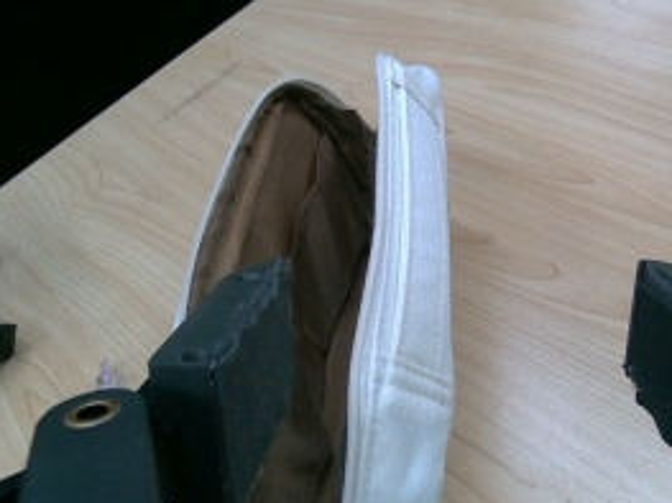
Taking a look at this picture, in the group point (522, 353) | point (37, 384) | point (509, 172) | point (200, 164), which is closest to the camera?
point (522, 353)

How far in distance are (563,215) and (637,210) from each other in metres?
0.038

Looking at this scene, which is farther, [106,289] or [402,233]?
[106,289]

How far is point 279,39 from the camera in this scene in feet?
1.651

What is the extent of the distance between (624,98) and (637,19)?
3.38 inches

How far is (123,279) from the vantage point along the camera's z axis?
0.374 m

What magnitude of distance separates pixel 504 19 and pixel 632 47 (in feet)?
0.339

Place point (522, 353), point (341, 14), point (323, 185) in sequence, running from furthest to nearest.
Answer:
point (341, 14)
point (323, 185)
point (522, 353)

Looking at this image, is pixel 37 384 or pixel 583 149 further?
pixel 37 384

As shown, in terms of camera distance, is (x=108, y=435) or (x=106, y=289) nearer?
(x=108, y=435)

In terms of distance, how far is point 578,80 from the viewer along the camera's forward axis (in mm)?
347

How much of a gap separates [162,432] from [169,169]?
382mm

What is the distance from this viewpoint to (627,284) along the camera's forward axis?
0.250 metres

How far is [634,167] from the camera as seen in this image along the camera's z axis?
0.953 ft

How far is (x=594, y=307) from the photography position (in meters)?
0.249

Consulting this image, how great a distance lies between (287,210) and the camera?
25.5 cm

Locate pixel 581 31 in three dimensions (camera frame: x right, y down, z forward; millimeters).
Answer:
(175, -157, 377)

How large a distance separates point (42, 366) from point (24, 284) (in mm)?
80

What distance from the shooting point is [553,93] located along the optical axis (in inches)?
13.70

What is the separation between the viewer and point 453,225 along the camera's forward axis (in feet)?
1.013

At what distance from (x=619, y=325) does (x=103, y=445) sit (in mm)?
235

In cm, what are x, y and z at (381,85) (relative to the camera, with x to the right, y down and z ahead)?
(1.8, -6.3, 21.2)

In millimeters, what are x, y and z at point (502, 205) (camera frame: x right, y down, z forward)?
(95, -26, 306)
